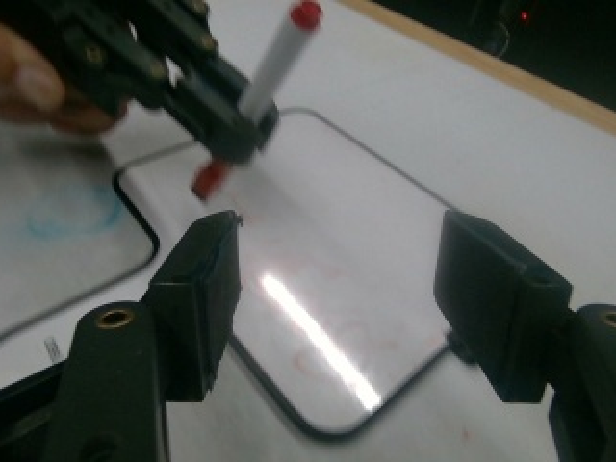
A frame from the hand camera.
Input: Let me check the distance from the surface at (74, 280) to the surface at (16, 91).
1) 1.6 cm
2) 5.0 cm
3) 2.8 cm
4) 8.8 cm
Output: 4
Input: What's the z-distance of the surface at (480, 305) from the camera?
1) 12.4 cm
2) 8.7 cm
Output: 2
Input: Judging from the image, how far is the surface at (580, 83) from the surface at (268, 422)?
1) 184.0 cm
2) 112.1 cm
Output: 1
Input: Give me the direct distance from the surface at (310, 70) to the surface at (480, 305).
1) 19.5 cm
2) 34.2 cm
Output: 2
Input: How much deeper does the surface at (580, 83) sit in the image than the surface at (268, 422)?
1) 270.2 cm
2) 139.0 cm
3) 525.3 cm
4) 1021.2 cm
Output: 2
